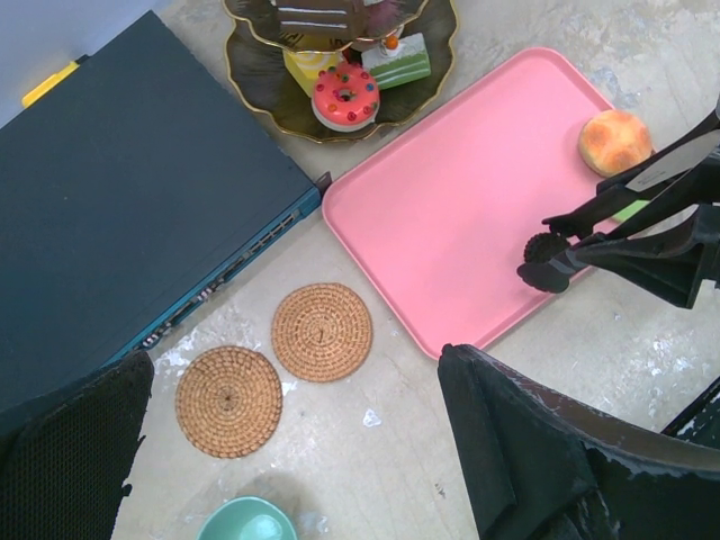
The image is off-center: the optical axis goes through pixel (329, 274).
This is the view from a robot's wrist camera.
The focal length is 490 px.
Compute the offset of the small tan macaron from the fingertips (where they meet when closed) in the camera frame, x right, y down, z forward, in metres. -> (0.278, -0.149, 0.304)
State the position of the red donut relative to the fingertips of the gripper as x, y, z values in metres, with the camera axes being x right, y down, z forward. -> (0.026, -0.210, 0.328)
